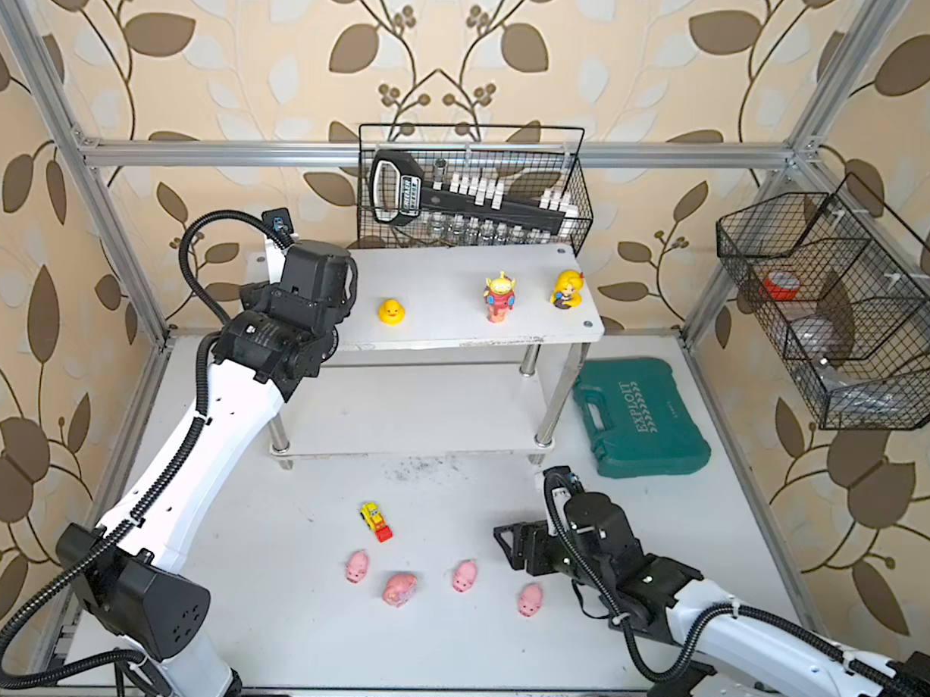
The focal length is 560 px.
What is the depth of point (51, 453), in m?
0.894
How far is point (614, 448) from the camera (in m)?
0.977
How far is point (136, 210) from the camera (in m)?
1.028
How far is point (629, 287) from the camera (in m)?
1.146
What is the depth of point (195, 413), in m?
0.467
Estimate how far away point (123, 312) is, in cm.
113.4
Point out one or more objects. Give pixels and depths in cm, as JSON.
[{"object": "alien figure toy", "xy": [499, 298], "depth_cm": 71.6}, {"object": "large pink pig toy", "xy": [396, 589], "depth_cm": 82.4}, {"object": "yellow red toy car", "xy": [373, 514], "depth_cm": 92.9}, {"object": "yellow bear toy", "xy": [565, 293], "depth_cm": 76.1}, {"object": "pink pig toy", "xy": [528, 601], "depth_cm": 83.8}, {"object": "red tape roll", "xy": [782, 285], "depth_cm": 81.5}]
